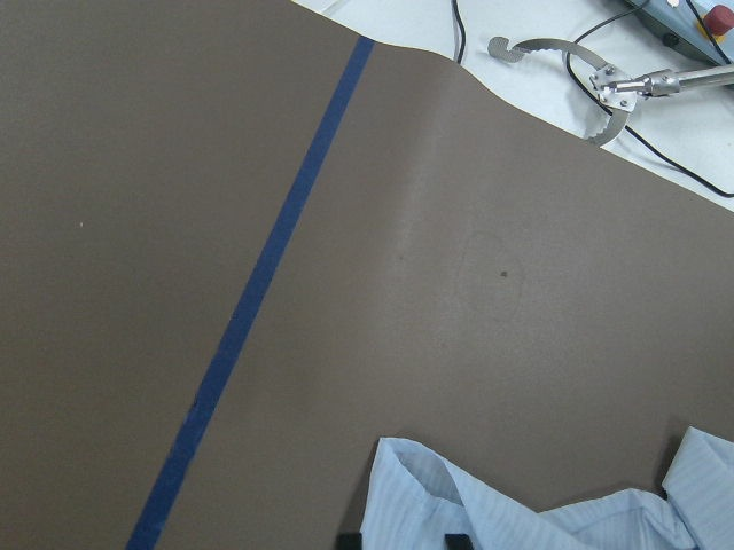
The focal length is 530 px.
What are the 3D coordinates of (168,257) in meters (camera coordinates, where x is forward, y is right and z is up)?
(0.249, -0.093, 0.010)

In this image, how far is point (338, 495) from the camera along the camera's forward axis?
23.3 cm

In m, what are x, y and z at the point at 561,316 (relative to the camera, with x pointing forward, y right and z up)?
(0.297, 0.108, -0.022)

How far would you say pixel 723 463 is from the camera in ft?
0.934

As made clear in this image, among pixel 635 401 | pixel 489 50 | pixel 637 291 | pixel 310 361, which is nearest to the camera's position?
pixel 310 361

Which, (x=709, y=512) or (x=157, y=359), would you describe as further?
(x=709, y=512)

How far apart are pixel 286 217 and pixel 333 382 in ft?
0.285

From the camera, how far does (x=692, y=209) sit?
1.161ft

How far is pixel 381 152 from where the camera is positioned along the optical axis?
0.302 metres

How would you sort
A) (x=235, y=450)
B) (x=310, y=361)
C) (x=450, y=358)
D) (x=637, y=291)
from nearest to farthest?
(x=235, y=450) → (x=310, y=361) → (x=450, y=358) → (x=637, y=291)

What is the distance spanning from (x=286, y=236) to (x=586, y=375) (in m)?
0.177

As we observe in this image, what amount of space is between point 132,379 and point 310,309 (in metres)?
0.084

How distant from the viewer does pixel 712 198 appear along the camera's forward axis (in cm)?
51.4

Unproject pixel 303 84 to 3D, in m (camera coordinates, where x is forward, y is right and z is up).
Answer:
(0.303, -0.037, 0.110)

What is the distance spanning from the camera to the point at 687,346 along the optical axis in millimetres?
314

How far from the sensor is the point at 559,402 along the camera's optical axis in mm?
279

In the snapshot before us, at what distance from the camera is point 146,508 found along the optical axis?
0.212 meters

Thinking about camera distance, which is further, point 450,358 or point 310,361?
point 450,358

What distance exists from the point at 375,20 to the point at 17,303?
0.382 metres

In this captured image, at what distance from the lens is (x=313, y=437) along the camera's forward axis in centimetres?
23.9

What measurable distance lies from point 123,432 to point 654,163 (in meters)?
0.502

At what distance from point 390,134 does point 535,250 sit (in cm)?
10.7
